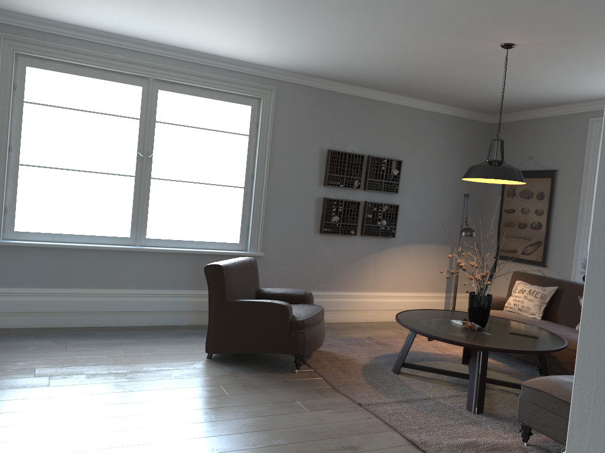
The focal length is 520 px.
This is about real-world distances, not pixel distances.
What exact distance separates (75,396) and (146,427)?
65 centimetres

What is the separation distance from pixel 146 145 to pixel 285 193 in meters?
1.55

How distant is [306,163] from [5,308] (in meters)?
3.26

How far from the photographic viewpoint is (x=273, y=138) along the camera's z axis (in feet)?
18.5

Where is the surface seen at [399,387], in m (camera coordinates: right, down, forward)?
(0.74, 1.26, 4.00)

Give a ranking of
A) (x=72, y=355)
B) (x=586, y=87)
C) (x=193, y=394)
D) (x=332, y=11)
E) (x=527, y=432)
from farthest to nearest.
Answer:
(x=586, y=87)
(x=72, y=355)
(x=332, y=11)
(x=193, y=394)
(x=527, y=432)

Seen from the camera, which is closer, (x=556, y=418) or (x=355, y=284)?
(x=556, y=418)

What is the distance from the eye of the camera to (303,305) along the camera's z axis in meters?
4.65

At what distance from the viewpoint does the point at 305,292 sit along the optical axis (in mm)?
4767

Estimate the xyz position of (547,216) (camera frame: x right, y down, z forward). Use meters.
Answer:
(2.85, -0.08, 6.09)

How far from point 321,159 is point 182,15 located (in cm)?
233

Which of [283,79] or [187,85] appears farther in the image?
[283,79]

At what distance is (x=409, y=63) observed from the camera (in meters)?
4.89

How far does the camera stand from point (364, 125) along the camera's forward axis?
20.1 ft

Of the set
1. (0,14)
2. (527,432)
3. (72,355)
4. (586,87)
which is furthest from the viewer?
(586,87)

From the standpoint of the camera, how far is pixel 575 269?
573cm

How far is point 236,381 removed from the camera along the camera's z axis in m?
3.85

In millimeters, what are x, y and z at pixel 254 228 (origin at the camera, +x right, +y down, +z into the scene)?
(-510, 59, 5622)

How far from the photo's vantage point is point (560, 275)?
593cm

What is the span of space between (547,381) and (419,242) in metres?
3.58

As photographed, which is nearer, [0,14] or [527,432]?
[527,432]

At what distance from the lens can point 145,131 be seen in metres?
5.10

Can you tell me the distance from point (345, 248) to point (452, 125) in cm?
217
